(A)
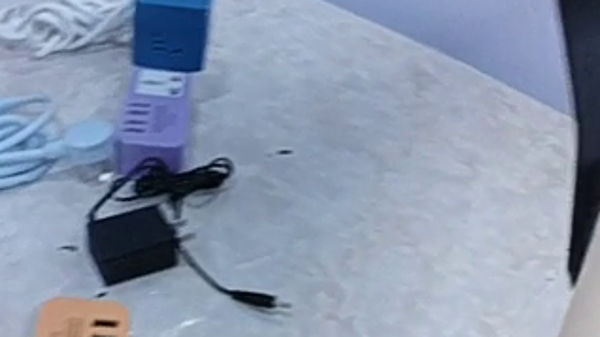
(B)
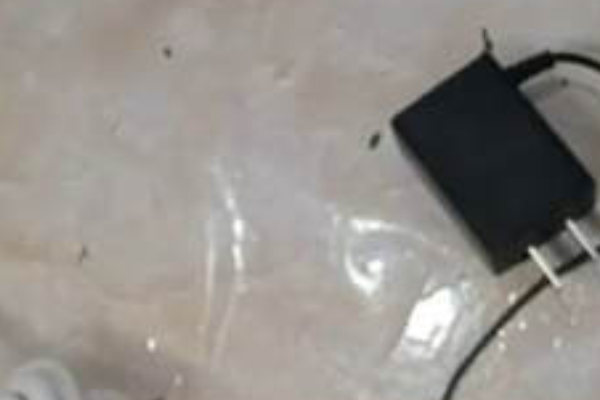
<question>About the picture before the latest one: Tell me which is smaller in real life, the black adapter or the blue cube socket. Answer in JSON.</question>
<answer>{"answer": "black adapter"}</answer>
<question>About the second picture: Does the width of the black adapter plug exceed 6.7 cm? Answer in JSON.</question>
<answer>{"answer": false}</answer>
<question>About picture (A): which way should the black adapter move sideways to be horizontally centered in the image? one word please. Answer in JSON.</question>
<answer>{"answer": "right"}</answer>
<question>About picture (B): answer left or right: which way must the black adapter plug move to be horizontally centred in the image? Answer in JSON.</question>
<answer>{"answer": "left"}</answer>
